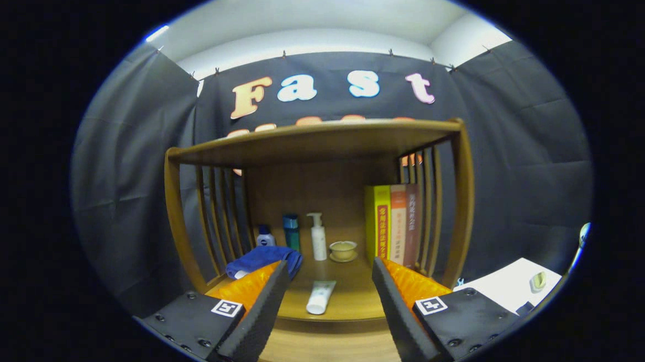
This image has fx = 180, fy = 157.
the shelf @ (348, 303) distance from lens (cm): 32.9
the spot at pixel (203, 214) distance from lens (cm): 39.3
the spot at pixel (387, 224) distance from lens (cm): 42.6
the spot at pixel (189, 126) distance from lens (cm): 94.8
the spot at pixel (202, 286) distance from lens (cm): 29.1
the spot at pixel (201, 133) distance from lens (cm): 99.4
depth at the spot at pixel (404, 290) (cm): 8.3
